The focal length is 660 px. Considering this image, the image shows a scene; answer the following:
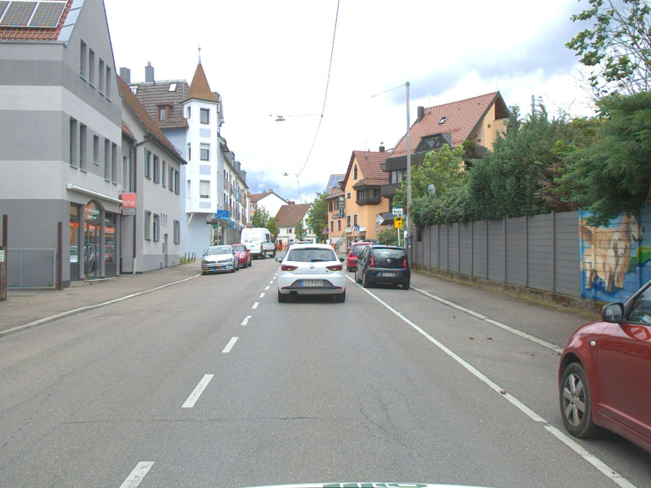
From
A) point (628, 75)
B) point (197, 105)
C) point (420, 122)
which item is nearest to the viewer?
point (628, 75)

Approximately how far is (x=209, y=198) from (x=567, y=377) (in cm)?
5354

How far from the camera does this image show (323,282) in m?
15.8

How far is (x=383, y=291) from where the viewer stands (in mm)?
21086

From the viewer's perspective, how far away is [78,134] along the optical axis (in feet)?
79.3

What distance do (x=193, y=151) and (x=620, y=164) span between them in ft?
168

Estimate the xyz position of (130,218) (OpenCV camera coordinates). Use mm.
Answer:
(-9972, -1245, 33864)

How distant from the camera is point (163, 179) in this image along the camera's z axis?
39.1m

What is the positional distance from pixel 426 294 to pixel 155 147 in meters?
21.4

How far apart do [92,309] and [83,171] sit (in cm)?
916

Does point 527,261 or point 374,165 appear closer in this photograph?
point 527,261

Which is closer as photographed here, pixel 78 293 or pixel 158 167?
pixel 78 293

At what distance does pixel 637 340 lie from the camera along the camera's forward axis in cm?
458

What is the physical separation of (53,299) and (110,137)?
10.7 m

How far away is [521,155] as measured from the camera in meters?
16.7

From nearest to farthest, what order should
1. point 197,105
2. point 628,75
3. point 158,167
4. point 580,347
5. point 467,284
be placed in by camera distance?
point 580,347 < point 628,75 < point 467,284 < point 158,167 < point 197,105

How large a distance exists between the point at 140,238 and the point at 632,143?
29.0m

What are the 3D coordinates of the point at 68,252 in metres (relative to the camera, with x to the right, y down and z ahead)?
(-8.92, 0.29, 23.07)

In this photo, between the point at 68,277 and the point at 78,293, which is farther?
the point at 68,277

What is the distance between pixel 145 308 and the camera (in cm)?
1642

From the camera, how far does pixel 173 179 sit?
138 feet

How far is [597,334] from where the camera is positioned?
528cm

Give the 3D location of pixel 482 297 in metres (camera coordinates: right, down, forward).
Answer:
(4.37, 1.42, 18.18)
